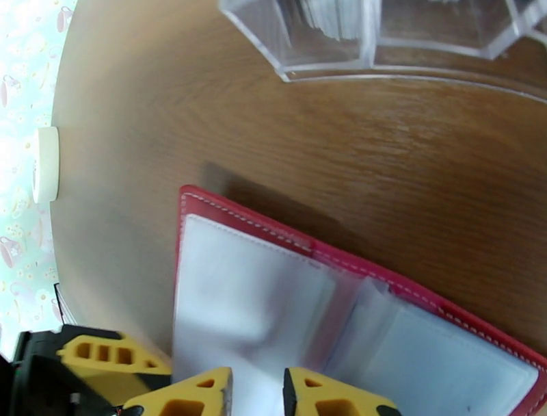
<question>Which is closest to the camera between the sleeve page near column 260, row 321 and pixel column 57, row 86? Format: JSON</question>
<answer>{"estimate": "sleeve page near column 260, row 321"}</answer>
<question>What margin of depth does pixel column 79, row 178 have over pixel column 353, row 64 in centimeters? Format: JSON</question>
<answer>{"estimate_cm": 16.4}</answer>
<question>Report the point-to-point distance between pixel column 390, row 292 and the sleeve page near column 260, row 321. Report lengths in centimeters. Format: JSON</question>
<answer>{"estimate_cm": 4.8}</answer>
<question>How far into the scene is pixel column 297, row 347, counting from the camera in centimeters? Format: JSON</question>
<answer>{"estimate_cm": 9.5}</answer>
